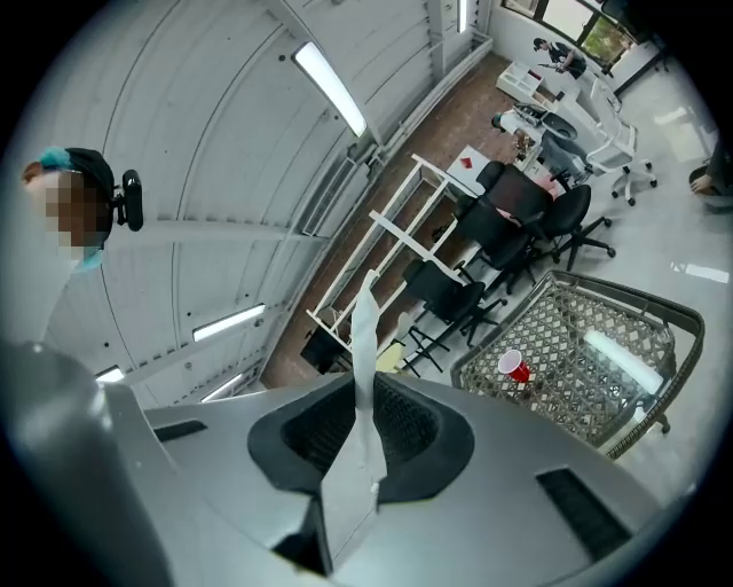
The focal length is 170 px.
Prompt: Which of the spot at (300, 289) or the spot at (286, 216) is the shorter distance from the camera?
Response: It's the spot at (286, 216).

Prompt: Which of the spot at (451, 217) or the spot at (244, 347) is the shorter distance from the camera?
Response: It's the spot at (451, 217).

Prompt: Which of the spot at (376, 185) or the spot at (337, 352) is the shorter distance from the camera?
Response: It's the spot at (376, 185).

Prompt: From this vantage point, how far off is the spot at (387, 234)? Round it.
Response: 2.9 metres or so.

